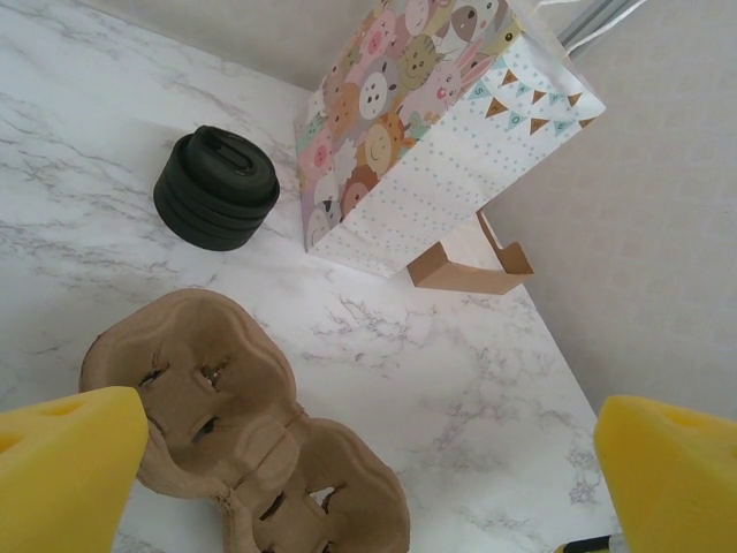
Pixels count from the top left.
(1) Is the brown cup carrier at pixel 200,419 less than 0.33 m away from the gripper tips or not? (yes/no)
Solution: Yes
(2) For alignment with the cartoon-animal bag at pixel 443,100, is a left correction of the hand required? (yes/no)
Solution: No
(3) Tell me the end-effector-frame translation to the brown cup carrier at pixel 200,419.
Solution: Left 0.107 m, down 0.143 m and forward 0.128 m
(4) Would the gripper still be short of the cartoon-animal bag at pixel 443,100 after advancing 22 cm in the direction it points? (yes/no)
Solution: Yes
